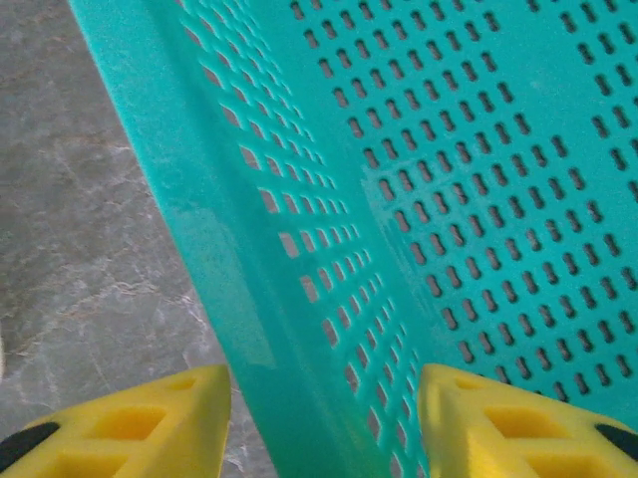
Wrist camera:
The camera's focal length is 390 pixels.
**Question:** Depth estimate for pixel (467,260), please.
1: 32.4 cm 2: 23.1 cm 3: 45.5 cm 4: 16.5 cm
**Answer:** 4

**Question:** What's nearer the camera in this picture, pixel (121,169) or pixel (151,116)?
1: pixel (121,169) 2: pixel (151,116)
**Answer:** 2

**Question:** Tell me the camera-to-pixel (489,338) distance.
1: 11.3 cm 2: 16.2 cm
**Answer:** 2

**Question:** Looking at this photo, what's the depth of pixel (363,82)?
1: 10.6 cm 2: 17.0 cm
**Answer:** 2

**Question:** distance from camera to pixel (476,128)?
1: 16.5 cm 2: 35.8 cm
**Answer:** 1

